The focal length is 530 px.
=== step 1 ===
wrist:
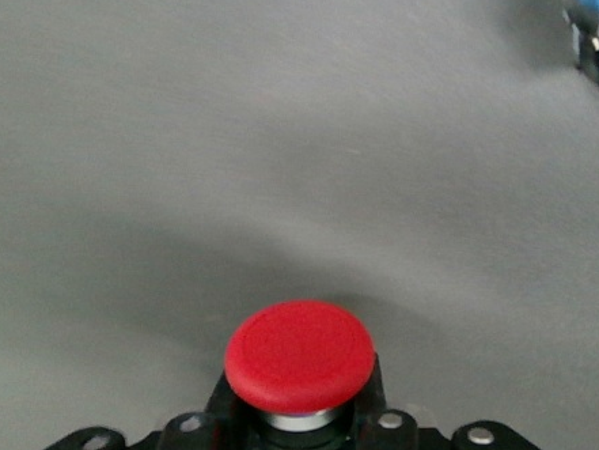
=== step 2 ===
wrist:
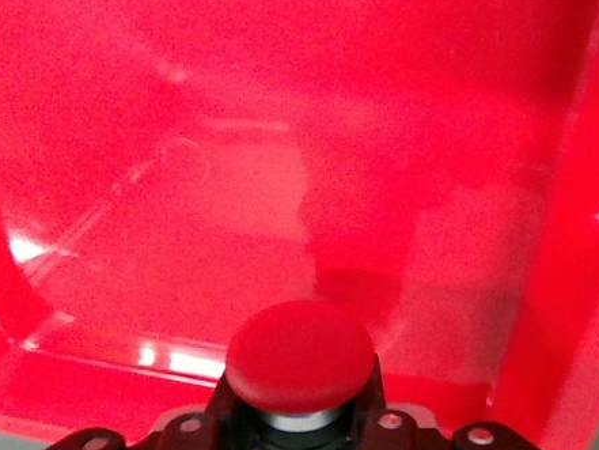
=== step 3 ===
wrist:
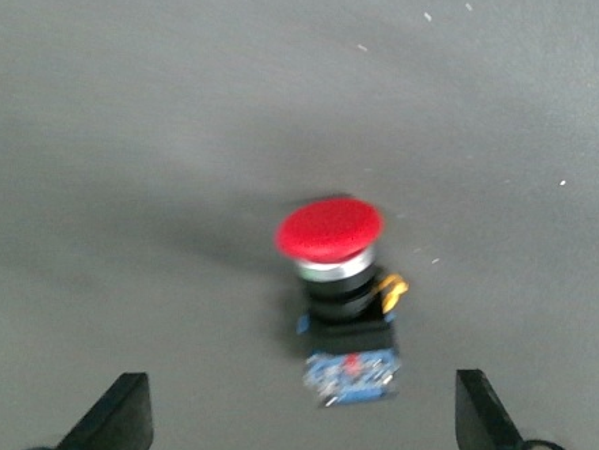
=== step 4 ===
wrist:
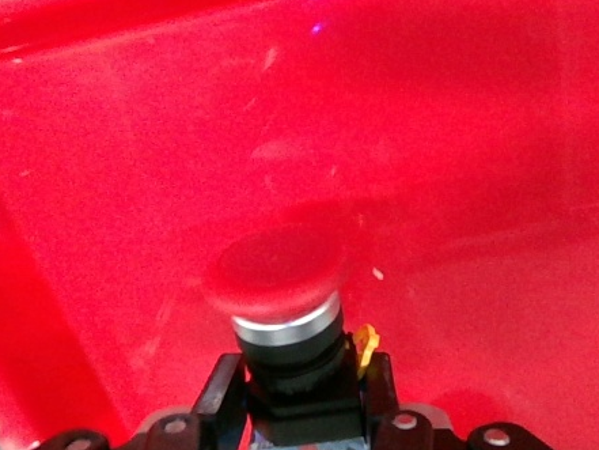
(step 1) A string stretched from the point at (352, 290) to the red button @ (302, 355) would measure 4.1 cm.
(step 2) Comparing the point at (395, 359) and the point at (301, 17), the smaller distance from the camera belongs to the point at (301, 17).
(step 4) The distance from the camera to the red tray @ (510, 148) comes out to 16.0 cm.
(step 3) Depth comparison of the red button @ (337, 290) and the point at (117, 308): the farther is the point at (117, 308).
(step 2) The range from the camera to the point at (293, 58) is 13.7 cm.
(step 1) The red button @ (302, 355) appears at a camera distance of 13.6 cm.
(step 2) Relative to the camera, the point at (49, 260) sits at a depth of 21.4 cm.
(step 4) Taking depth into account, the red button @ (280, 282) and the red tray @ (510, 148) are 8.6 cm apart.
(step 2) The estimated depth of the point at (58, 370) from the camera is 24.6 cm.
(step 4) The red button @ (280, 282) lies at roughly 12.7 cm from the camera.
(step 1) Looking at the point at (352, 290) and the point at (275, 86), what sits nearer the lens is the point at (275, 86).
